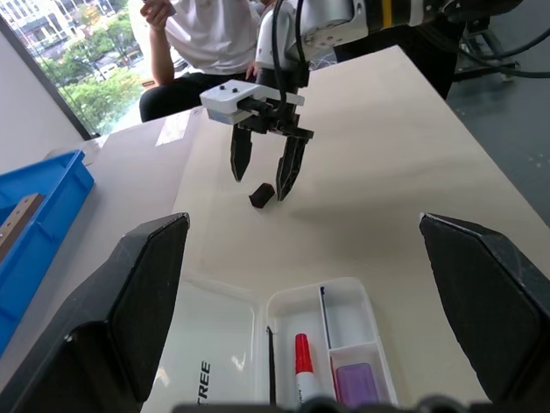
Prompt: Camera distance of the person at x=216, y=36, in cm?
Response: 116.4 cm

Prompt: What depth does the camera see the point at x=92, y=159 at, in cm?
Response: 71.7 cm

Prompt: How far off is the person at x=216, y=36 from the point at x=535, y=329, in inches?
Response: 50.3 in

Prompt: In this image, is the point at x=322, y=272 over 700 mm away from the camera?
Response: no

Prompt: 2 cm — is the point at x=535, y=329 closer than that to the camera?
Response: no

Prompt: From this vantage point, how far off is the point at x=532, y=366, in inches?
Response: 2.4 in

